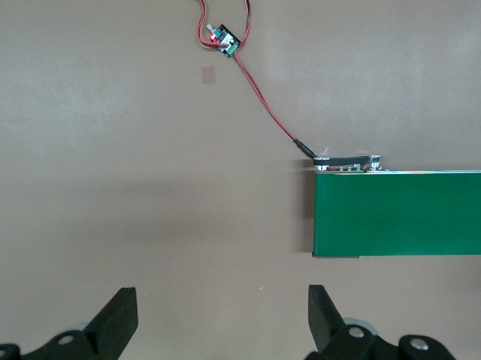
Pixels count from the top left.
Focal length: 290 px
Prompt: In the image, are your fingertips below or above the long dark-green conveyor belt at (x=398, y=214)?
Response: Below.

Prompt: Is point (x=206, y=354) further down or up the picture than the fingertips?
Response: Down.

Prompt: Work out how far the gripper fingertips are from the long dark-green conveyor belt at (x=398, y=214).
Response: 43.6 centimeters.

